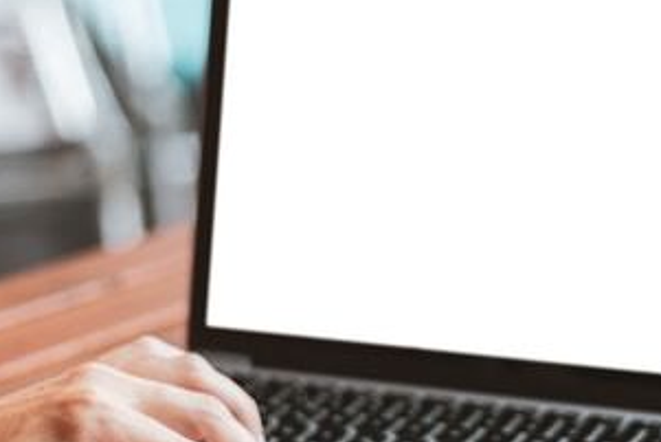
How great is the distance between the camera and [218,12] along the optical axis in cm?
135

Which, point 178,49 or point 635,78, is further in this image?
point 178,49

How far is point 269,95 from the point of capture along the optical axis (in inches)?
52.5

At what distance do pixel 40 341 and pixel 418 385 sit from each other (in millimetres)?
362

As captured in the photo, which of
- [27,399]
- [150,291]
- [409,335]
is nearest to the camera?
[27,399]

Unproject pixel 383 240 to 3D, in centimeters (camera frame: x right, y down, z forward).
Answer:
(4, 1, 130)

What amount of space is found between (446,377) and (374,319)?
2.6 inches

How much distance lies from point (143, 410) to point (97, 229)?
9.89 ft

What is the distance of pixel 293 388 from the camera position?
4.22 feet

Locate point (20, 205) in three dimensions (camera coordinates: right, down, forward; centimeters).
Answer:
(-67, -3, 416)

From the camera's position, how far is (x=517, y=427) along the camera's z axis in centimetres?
118

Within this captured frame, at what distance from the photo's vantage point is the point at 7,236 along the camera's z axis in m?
4.14

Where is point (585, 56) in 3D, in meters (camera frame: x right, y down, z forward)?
(0.17, -0.11, 1.24)

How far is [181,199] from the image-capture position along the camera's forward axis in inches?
149

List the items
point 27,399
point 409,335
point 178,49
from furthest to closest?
1. point 178,49
2. point 409,335
3. point 27,399

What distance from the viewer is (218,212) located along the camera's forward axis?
134 cm

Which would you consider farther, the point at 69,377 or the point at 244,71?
the point at 244,71

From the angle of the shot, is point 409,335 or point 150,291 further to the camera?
point 150,291

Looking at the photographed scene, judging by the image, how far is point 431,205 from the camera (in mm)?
1285

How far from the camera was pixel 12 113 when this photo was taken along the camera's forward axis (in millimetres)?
3514

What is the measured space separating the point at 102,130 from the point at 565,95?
2.27 meters

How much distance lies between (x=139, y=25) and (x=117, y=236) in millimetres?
391

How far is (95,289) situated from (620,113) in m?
0.56
